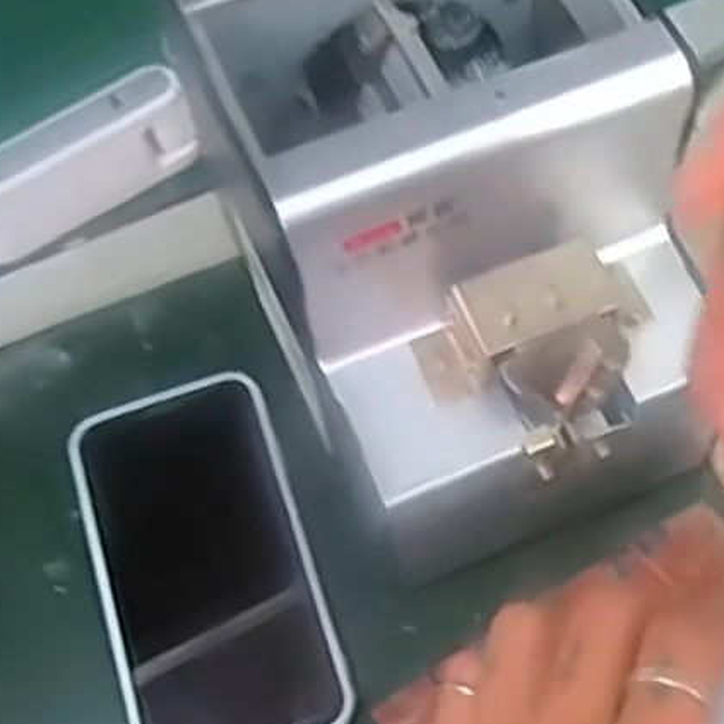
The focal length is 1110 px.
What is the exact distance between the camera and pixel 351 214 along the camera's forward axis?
1.003 feet

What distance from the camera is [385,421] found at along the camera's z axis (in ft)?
1.127

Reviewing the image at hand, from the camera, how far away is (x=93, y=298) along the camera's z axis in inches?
18.32

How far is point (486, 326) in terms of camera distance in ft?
1.062

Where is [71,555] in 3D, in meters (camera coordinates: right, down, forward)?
(-0.105, 0.071, 0.405)

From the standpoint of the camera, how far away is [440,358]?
0.339 m

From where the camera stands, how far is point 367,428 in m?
0.343

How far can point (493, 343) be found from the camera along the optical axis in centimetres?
32.2

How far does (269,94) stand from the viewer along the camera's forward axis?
36.9cm

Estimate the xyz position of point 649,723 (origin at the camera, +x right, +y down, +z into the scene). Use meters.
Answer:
(0.071, 0.089, 0.261)

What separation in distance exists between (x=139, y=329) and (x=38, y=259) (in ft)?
0.211

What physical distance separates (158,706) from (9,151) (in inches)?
9.04

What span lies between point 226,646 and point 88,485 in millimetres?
86

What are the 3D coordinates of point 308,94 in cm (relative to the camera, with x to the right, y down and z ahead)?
(-1.7, -8.7, 38.5)

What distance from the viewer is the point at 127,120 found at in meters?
0.470
